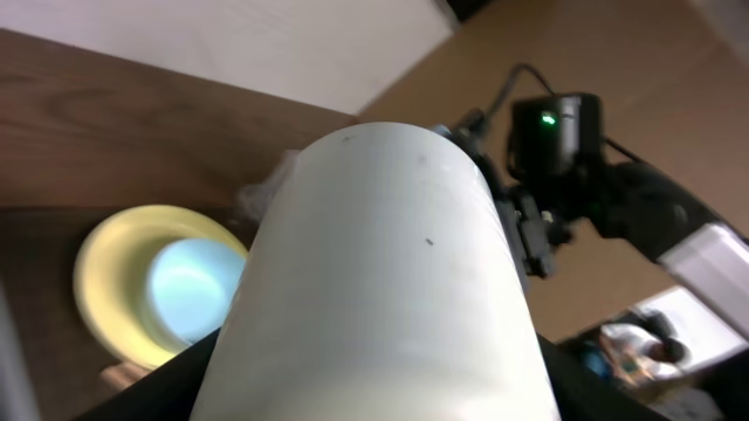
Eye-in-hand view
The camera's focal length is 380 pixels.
Question: What lateral offset do the fingertips have to make up to be aligned with the blue bowl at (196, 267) (centimeters)? Answer in a sentence.
Answer: The lateral offset of the blue bowl from the gripper fingertips is 19.7 centimeters to the left.

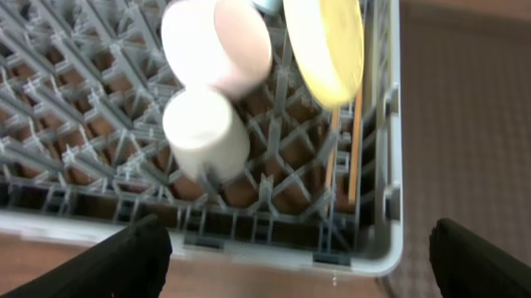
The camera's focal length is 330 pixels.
Question: What lateral offset do the fingertips have to make up to be aligned with the yellow plate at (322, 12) (centimeters)? Answer in a sentence.
Answer: The lateral offset of the yellow plate from the gripper fingertips is 1.9 centimeters to the right.

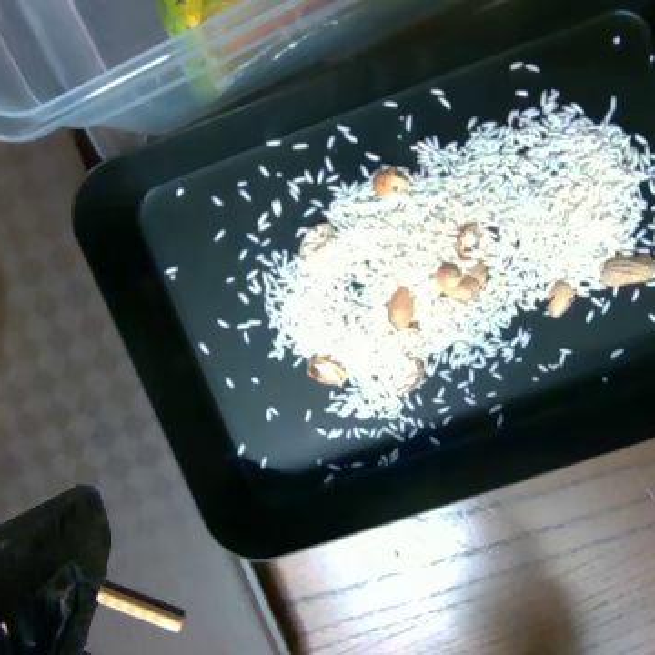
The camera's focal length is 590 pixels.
Question: What lateral offset do the fingertips have to make up to be aligned with the black tray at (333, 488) (centimeters)? Answer in a sentence.
Answer: The lateral offset of the black tray from the gripper fingertips is 3.0 centimeters to the left.

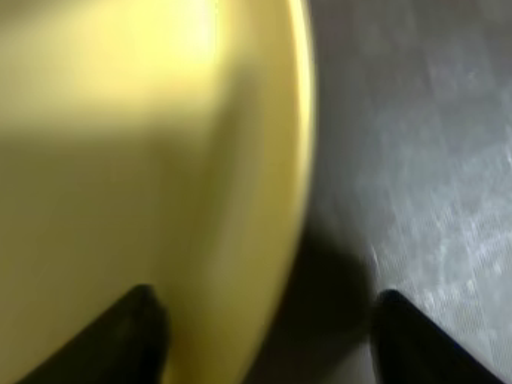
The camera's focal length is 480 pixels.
Question: What lateral offset do the fingertips have to make up to be aligned with the yellow plate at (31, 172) (centimeters)? Answer in a sentence.
Answer: The lateral offset of the yellow plate from the gripper fingertips is 4.5 centimeters to the left.

